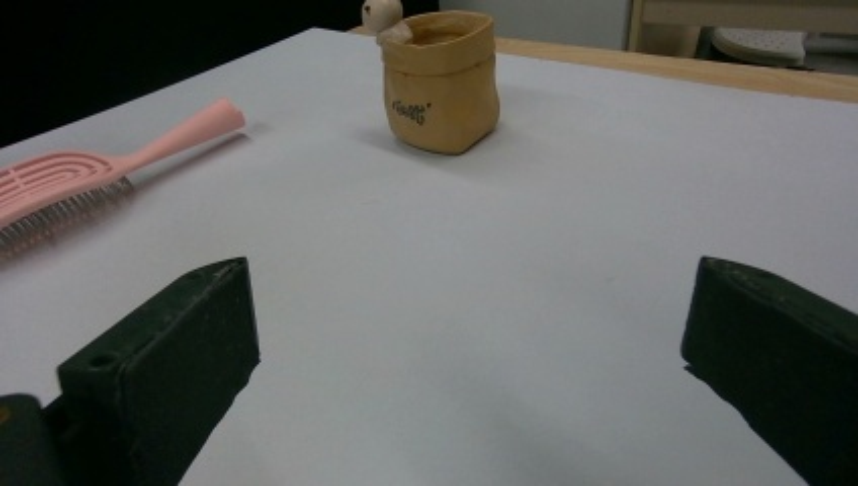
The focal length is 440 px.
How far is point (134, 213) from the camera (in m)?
0.324
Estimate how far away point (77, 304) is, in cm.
25.4
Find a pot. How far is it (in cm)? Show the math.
Location: (440, 82)
Edge pixels: (382, 79), (494, 72)
Span in pixels = √((494 - 382)² + (79 - 72)²) = 112 px
Actual span ≈ 7.6 cm
Depth = focal length × actual span / span in pixels = 440 × 7.6 / 112 = 29.9 cm
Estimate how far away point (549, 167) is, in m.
0.282
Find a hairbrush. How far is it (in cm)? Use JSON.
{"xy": [92, 177], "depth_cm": 32.1}
